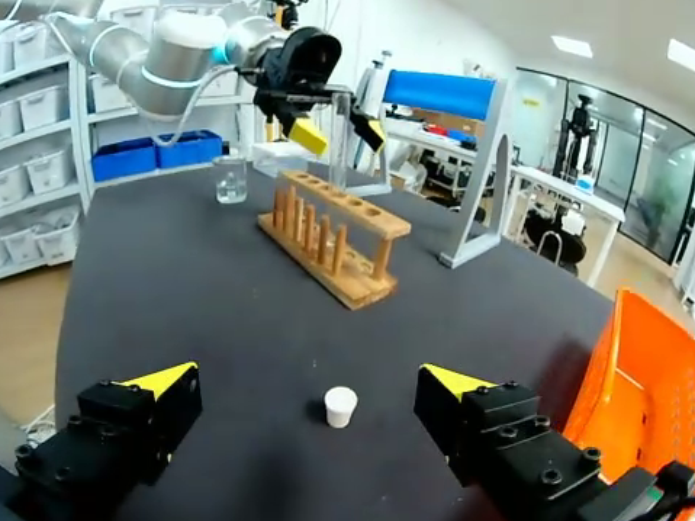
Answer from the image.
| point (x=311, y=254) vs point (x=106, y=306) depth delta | 122 mm |
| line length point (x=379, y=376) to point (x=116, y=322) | 258 mm |
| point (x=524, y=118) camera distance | 4787 mm |
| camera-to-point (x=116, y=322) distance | 238 mm |
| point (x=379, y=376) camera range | 240 mm |
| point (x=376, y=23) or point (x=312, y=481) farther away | Point (x=376, y=23) |
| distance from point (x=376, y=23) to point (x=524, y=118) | 3875 mm |
